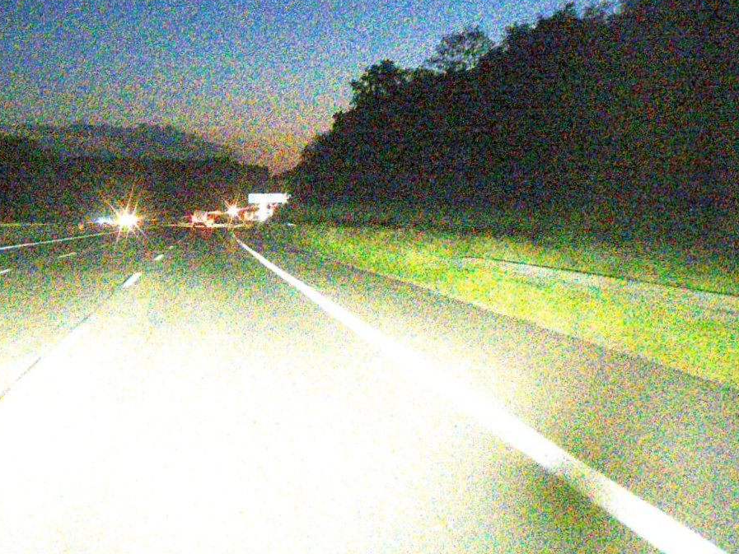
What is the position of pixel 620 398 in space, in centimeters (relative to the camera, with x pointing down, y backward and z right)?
(101, -1207, 219)

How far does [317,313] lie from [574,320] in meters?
4.53

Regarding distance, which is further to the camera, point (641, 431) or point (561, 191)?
point (561, 191)

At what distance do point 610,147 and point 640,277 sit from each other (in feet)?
46.7

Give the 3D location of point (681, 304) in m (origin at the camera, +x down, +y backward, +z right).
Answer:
(0.27, -15.27, 3.44)

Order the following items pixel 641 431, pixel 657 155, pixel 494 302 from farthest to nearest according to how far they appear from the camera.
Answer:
pixel 657 155
pixel 494 302
pixel 641 431

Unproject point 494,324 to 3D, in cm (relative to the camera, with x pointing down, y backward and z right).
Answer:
(67, -2003, 182)

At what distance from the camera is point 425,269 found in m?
32.3

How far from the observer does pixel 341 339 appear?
56.3 feet

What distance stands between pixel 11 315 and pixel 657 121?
15.9m

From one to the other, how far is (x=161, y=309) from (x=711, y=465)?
555 inches

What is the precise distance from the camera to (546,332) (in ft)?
63.0

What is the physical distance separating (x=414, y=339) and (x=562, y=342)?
1913mm

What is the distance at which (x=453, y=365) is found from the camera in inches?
565

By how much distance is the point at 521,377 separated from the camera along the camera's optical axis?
13.5m

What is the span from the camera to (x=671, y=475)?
848cm

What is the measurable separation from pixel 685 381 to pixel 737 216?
991 centimetres

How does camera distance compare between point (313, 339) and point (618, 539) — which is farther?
point (313, 339)

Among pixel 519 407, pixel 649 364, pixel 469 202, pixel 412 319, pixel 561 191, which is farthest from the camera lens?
pixel 469 202

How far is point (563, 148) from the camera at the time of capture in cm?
3553

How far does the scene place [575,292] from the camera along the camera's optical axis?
20035 millimetres

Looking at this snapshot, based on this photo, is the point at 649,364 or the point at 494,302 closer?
the point at 649,364

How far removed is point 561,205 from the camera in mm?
36840
